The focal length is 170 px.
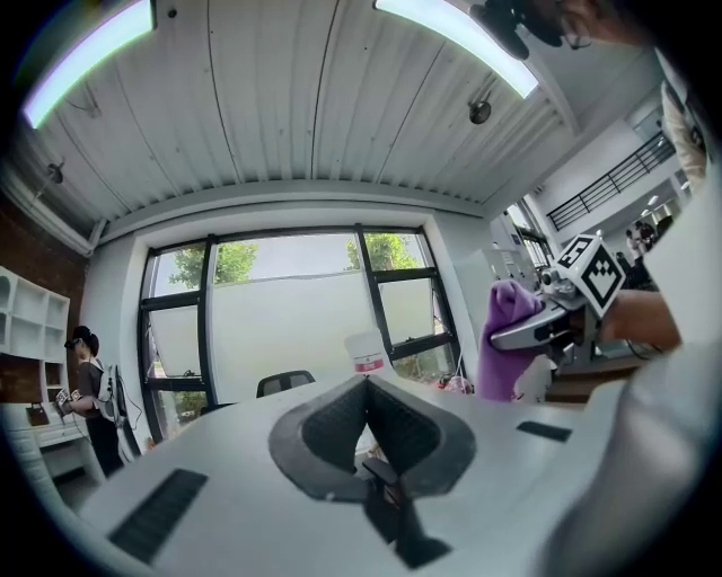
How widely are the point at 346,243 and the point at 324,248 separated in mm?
273

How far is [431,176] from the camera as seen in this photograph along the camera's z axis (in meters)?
1.79

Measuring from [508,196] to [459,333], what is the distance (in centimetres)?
220.4

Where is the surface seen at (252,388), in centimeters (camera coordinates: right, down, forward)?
(-102.3, 93.2, 128.5)

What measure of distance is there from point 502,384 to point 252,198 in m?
2.01

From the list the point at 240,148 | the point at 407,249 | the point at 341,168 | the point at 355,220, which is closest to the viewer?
the point at 240,148

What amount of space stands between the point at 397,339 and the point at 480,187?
2.47 metres

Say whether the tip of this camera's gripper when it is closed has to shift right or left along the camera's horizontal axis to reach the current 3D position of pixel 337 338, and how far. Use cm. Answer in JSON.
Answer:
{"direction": "left", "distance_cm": 24.8}

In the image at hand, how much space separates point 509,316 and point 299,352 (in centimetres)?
163.3

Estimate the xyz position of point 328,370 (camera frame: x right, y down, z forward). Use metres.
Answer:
(-0.320, 0.784, 1.513)

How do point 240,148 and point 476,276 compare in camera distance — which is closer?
point 240,148

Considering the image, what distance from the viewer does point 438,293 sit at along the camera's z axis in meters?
2.02

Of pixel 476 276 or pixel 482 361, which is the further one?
pixel 476 276

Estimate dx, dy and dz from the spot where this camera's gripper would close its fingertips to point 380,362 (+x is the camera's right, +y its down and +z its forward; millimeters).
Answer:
(114, 443, 969)

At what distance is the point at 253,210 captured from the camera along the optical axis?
142.2 centimetres

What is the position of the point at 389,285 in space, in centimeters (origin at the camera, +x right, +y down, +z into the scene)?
(31.4, -2.8, 193.7)

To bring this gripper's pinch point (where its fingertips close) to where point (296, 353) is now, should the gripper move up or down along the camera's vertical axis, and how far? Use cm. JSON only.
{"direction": "down", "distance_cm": 56.1}

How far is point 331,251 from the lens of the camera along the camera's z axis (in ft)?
6.15

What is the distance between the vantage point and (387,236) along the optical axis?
2.16 m

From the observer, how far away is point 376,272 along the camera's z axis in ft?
6.10

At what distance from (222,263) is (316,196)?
1237 millimetres

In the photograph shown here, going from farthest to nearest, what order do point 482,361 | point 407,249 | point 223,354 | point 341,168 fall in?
point 407,249
point 341,168
point 223,354
point 482,361

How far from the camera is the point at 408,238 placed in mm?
2257

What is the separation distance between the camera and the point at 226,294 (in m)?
1.46

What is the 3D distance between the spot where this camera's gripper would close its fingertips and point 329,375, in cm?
162.5

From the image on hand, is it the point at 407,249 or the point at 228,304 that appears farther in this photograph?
the point at 407,249

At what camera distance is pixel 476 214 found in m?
2.25
